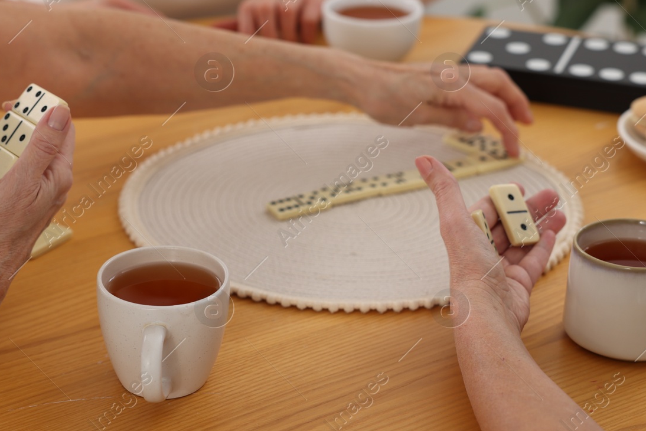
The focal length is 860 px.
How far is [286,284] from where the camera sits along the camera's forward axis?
869 millimetres

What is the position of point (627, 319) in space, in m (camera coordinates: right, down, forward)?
(0.27, 0.09, 0.75)

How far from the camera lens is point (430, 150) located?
46.4 inches

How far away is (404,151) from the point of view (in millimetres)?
1171

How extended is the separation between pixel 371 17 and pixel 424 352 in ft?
2.69

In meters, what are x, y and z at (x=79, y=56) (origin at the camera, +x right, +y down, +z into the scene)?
(-0.32, -0.21, 1.14)

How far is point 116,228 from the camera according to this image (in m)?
0.98

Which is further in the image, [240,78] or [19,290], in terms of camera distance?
[240,78]

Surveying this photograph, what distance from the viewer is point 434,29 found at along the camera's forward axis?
159 centimetres

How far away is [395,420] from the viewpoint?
27.6 inches

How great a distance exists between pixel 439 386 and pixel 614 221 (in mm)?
238

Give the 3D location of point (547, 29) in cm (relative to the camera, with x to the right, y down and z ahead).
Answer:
(40, -33, 152)

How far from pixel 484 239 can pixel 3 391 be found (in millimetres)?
446

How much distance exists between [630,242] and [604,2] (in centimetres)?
209

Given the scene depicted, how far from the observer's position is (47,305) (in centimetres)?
85

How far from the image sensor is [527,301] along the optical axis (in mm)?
800

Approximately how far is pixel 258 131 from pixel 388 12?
15.1 inches

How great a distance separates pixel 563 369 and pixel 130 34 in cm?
72

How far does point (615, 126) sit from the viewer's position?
4.05 ft

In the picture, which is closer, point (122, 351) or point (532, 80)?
point (122, 351)

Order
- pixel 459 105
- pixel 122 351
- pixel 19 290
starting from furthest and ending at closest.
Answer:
pixel 459 105 → pixel 19 290 → pixel 122 351

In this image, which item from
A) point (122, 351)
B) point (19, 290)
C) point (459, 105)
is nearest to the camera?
point (122, 351)
